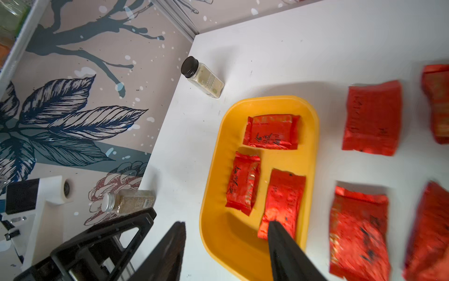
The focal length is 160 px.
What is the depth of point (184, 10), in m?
0.53
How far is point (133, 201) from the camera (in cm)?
40.9
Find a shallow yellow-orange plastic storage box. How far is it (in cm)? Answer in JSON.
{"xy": [228, 229], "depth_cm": 29.2}
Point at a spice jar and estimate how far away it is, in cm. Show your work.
Pixel: (198, 74)
Opposite edges: (183, 62), (221, 91)
Apparent size = √((221 - 183)² + (91 - 62)²) = 48 px
Physical size ≈ 10.8 cm
Distance = focal length × physical size / apparent size = 160 × 10.8 / 48 = 36.0 cm
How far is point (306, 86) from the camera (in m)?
0.29
